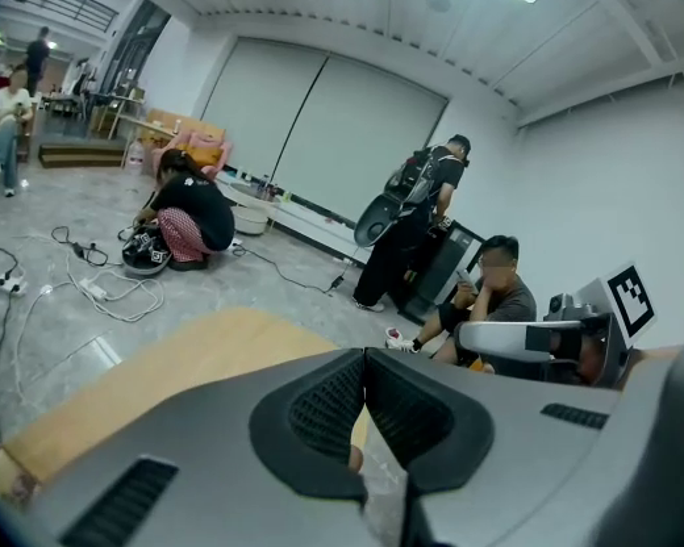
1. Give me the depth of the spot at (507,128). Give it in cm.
172.2cm
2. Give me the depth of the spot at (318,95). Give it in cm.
218.0cm
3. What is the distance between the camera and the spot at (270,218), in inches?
98.2in
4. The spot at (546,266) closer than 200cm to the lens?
yes
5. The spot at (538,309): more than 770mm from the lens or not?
yes
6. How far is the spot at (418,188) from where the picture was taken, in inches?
50.3in
